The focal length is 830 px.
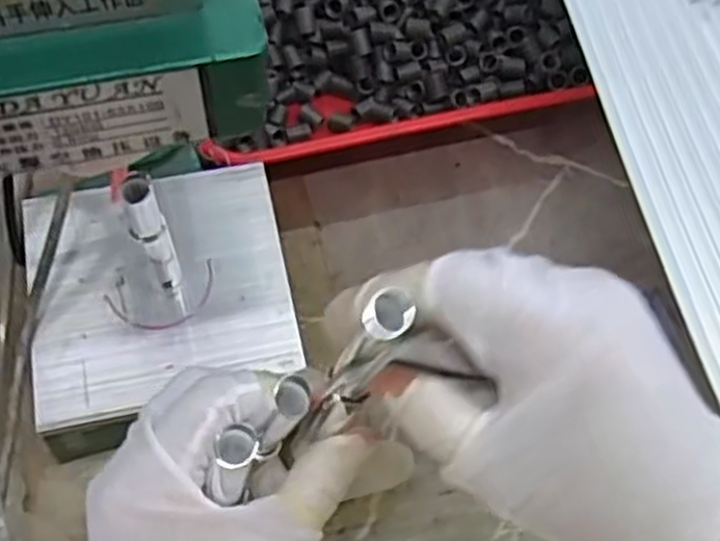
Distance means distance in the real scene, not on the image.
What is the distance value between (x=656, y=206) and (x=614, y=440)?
0.179 m

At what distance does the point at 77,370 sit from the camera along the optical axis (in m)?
0.370

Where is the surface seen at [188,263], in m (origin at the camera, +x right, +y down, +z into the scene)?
(-0.083, -0.003, 0.399)

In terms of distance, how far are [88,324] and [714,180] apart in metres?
0.308

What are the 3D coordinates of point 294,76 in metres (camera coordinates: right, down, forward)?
(-0.038, -0.113, 0.483)

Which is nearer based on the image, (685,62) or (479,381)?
(479,381)

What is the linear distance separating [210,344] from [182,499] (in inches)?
4.99

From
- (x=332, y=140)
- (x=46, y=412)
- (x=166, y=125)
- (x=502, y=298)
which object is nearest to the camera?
(x=166, y=125)

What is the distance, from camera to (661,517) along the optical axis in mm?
223

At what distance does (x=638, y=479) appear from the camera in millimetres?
222

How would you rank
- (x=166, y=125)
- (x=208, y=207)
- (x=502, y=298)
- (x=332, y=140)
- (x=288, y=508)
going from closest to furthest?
1. (x=166, y=125)
2. (x=502, y=298)
3. (x=288, y=508)
4. (x=208, y=207)
5. (x=332, y=140)

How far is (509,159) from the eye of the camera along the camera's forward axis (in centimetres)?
49.7

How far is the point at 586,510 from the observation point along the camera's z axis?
0.228m

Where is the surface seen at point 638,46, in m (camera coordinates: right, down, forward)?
(0.144, -0.116, 0.428)

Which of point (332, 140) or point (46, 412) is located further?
point (332, 140)

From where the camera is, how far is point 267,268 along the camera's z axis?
15.68 inches

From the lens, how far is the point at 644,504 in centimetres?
22.3

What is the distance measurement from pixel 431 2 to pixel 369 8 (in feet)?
0.119

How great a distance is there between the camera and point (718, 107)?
440 millimetres

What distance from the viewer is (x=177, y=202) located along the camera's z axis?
41.3cm

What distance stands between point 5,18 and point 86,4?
18mm

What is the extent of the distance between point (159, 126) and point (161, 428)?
0.107 meters

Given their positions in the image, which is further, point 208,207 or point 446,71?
point 446,71
